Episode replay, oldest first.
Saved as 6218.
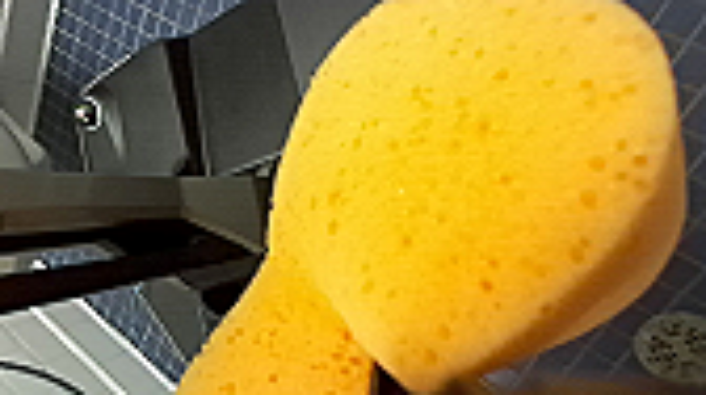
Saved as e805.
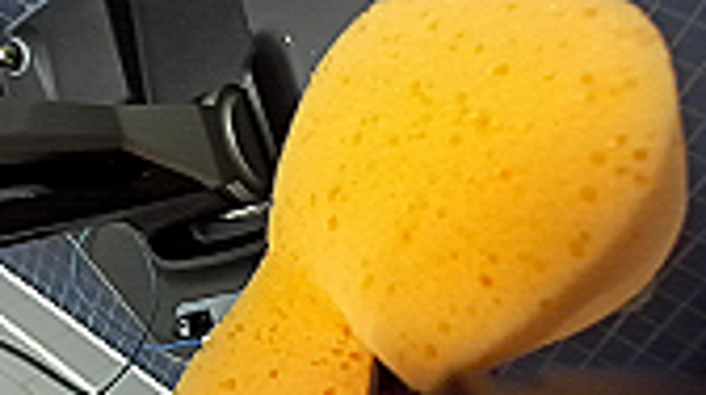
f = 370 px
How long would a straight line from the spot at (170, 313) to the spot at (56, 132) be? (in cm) Measured in 3D, the distance from the spot at (170, 313) to the spot at (56, 132) is 32.4 centimetres.
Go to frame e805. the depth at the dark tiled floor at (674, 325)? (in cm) The dark tiled floor at (674, 325) lies at roughly 60.6 centimetres from the camera.
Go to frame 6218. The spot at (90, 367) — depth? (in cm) The photo places the spot at (90, 367) at a depth of 96.8 centimetres.
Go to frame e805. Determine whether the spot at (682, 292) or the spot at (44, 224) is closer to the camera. Comparing the spot at (682, 292) and the spot at (44, 224), the smaller distance from the camera belongs to the spot at (44, 224).
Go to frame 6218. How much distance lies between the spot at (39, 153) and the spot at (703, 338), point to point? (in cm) The straight-line distance between the spot at (39, 153) and the spot at (703, 338) is 127.6 centimetres.
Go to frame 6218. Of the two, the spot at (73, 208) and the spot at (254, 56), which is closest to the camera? Of the spot at (254, 56) and the spot at (73, 208), the one nearer the lens is the spot at (73, 208).
